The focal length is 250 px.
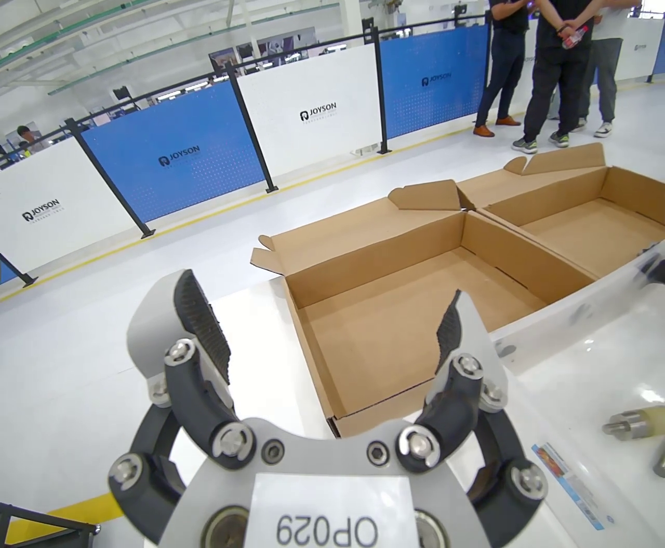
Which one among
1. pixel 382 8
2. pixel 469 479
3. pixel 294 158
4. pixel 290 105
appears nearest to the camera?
pixel 469 479

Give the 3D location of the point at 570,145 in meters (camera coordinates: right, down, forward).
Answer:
(2.172, -1.175, 1.999)

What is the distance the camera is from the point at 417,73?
2.54m

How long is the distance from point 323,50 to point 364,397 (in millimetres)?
3064

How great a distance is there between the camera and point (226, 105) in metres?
2.25

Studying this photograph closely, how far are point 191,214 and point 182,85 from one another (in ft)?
3.88

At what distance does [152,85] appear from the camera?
9.859 feet

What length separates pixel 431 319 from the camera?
33.3 centimetres

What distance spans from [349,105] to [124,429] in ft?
10.35

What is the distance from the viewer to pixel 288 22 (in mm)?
2875

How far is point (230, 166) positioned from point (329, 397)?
2799 millimetres

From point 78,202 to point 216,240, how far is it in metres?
1.40

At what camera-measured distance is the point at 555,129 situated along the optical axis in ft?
7.26

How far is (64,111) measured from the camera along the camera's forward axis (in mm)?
2804

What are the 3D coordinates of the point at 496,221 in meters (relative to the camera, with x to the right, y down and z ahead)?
(0.260, -0.086, 0.363)

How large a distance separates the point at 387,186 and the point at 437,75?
1588 mm

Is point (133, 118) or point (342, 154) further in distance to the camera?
point (342, 154)

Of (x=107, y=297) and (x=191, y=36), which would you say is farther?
(x=191, y=36)

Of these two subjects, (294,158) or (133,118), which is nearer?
(133,118)

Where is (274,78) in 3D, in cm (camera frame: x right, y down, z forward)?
(-45.5, -186.9, 223.8)

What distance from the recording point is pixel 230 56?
3.06 metres

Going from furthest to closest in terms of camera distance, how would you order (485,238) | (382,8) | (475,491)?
1. (382,8)
2. (485,238)
3. (475,491)

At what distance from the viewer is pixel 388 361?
0.30 m
